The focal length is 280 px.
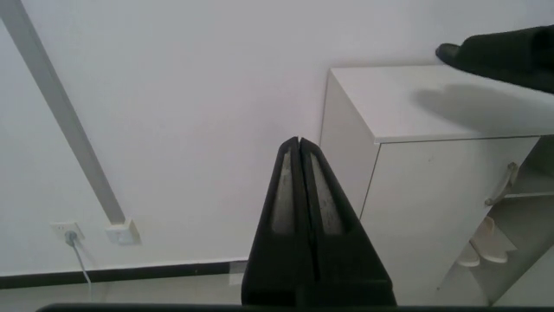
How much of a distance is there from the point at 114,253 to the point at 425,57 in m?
1.092

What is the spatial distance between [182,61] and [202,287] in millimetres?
808

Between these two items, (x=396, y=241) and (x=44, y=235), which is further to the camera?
(x=44, y=235)

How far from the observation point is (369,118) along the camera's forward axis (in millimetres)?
444

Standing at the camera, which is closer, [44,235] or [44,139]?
[44,139]

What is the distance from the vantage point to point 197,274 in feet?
3.474

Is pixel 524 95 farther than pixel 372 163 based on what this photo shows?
Yes

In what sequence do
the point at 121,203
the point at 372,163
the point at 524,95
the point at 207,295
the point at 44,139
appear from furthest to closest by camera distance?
the point at 207,295 → the point at 121,203 → the point at 44,139 → the point at 524,95 → the point at 372,163

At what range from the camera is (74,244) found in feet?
2.997

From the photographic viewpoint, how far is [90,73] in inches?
23.30

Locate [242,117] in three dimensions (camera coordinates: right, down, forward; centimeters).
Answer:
(-8.1, -10.0, 69.0)

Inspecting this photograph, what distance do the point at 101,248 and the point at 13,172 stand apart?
1.142 feet

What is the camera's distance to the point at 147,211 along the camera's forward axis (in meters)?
0.853

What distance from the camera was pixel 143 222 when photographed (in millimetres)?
878

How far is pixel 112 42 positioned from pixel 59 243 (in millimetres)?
718

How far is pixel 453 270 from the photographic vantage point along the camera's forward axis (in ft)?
3.110

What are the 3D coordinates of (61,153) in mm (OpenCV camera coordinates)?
(-534, -12, 702)

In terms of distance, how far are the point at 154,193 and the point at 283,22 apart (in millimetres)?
571

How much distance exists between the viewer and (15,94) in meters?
0.606

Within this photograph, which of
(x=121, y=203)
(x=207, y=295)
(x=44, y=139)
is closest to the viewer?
(x=44, y=139)

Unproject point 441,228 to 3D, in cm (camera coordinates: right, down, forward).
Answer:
(32.3, 13.7, 55.5)

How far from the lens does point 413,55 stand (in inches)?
25.25

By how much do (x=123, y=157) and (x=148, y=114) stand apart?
0.150m
